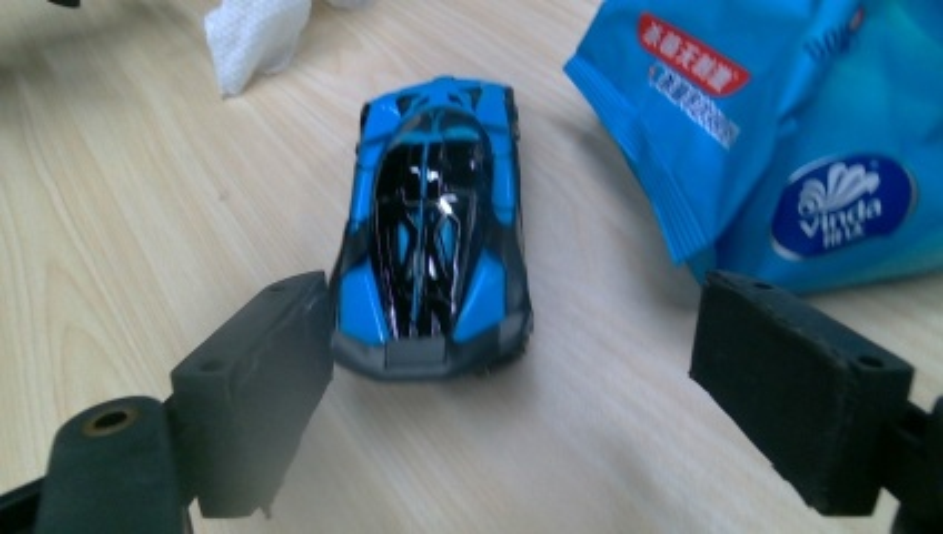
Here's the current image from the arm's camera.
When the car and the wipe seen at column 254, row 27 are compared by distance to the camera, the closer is the car.
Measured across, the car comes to 6.1 centimeters.
